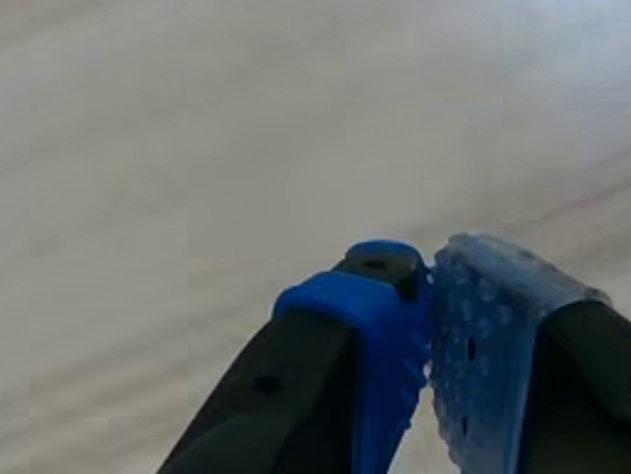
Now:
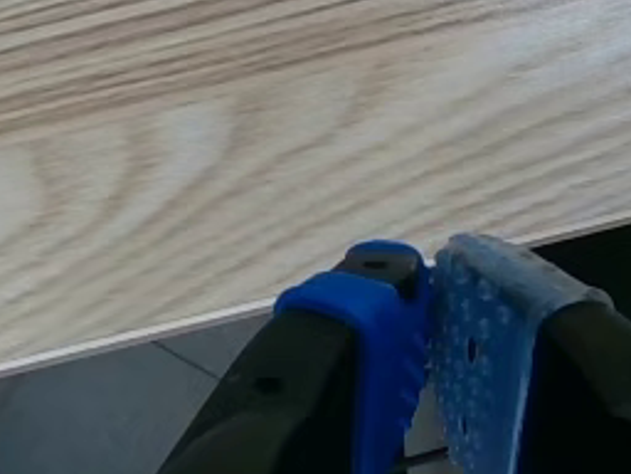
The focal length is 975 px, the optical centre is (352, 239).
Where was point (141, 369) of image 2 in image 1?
out of view
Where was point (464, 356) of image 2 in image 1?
on the gripper
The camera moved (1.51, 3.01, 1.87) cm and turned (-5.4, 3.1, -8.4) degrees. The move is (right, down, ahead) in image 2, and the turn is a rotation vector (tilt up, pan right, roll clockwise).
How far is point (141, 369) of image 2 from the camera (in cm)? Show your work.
Match in image 1: out of view, so can't triangulate
Estimated depth ≈ 91.0 cm
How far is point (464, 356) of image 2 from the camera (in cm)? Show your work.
Match in image 1: it moves with the camera, so can't triangulate
Estimated depth ≈ 11.9 cm
